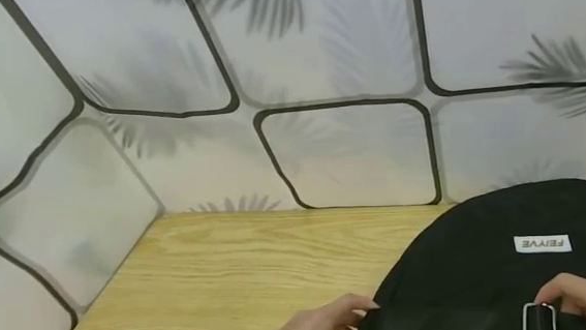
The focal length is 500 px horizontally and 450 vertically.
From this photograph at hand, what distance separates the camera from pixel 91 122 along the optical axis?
0.63 metres

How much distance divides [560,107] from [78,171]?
535mm

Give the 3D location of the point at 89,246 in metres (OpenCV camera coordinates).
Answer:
(-0.230, 0.107, 0.641)

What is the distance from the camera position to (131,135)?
0.64m

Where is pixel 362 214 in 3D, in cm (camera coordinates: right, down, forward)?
(8.9, 7.1, 63.7)

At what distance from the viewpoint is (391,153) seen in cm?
56.5

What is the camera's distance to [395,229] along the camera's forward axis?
23.71 inches

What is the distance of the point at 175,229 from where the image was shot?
71.8cm

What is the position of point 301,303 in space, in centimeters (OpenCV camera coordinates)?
(1.0, 16.7, 54.7)

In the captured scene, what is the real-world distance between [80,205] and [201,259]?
0.490ft

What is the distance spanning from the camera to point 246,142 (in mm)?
593

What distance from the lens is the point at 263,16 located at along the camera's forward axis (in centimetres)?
47.4

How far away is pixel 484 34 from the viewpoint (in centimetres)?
42.8

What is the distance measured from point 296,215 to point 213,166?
128 mm

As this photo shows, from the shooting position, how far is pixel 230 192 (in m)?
0.68
